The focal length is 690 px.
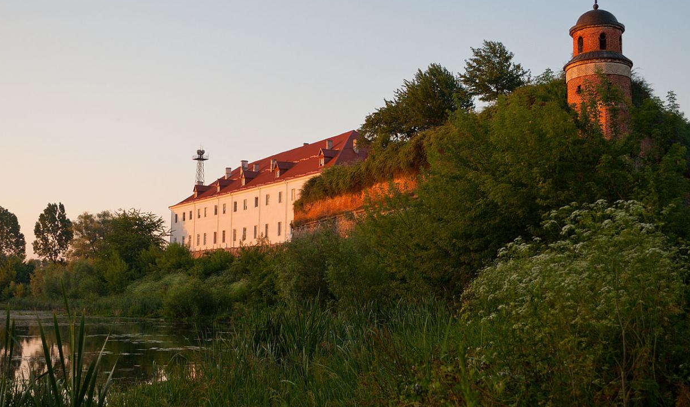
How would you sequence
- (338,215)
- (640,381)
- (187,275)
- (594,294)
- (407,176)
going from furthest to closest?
(187,275) > (338,215) > (407,176) > (594,294) > (640,381)

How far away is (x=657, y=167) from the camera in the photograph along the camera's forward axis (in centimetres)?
1308

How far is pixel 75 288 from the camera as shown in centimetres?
4378

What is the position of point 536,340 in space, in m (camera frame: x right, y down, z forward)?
(1.26, 0.91, 4.67)

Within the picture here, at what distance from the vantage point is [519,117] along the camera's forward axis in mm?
13888

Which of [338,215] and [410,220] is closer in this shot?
[410,220]

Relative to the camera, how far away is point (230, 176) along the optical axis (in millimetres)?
62195

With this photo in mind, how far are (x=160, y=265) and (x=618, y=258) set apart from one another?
1687 inches

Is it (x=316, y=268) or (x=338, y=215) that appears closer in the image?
(x=316, y=268)

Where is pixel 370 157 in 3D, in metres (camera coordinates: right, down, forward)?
(1.09, -1.99, 29.86)

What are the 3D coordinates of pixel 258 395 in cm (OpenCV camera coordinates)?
(-87, 193, 689)

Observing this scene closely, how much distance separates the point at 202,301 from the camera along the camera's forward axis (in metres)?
32.5

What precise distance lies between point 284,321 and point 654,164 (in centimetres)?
823

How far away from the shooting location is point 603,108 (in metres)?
17.2

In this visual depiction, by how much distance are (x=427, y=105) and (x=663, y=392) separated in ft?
93.5

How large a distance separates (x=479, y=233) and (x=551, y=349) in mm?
9323

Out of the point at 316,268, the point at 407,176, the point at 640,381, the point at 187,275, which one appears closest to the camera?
the point at 640,381

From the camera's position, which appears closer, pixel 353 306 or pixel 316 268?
pixel 353 306

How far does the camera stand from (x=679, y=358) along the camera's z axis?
5.38m

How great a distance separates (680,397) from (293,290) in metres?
17.4

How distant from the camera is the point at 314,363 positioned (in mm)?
7712

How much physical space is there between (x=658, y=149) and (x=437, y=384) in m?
11.9

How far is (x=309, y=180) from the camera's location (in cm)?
3472
